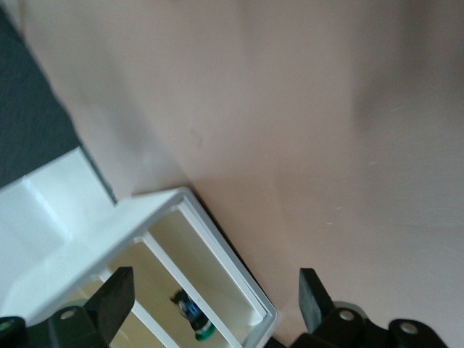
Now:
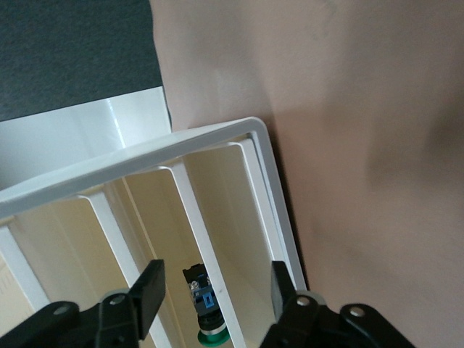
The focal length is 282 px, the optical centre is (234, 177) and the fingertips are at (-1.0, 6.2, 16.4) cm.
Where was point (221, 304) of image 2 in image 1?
[202, 309]
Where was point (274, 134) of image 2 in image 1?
[197, 193]
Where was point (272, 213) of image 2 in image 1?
[217, 246]
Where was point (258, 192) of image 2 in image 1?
[202, 233]
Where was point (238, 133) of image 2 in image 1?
[175, 200]
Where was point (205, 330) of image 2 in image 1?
[198, 330]
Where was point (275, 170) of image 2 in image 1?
[207, 217]
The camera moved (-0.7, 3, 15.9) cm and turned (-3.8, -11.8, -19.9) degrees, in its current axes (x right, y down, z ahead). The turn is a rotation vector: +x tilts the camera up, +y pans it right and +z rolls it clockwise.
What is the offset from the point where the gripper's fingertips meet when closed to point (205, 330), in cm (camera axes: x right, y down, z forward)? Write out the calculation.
In image 1: (198, 330)
Lens distortion: small
Without the rotation = (198, 330) rotated by (3.8, 11.8, 19.9) degrees = (211, 294)
Disparity in y = 294 - 330 = -36 px
Pixels from centre = 294 - 177 = 117 px
Depth = (focal length * move down - pixels from centre * move ahead) / disparity = (282 * 3 - 117 * 15.9) / (-36) = (846 - 1860.3) / (-36) = -1014.3 / (-36) = 28.2 cm
Right of the camera ≈ -2.9 cm
Down from the camera ≈ 15.5 cm
Offset = (right, down, depth) - fingertips = (-2.9, 15.5, 28.2) - (-1.0, 6.2, 16.4) = (-1.9, 9.3, 11.8) cm
If I closed now, would that point be between the fingertips? no
